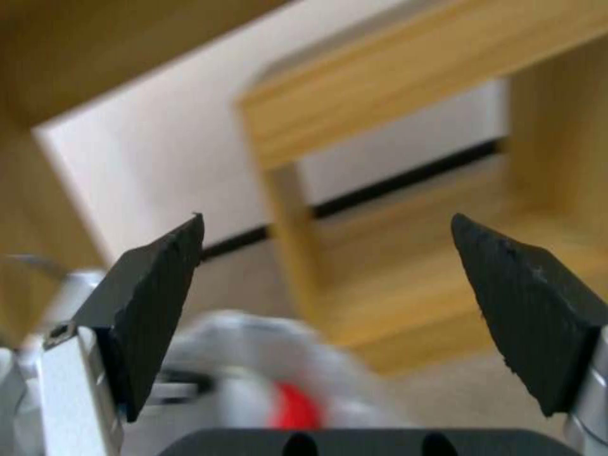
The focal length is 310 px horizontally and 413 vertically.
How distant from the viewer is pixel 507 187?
0.753 meters

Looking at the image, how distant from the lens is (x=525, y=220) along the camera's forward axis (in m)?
0.694

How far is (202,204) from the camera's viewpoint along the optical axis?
3.802 feet

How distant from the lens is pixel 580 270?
0.567 metres
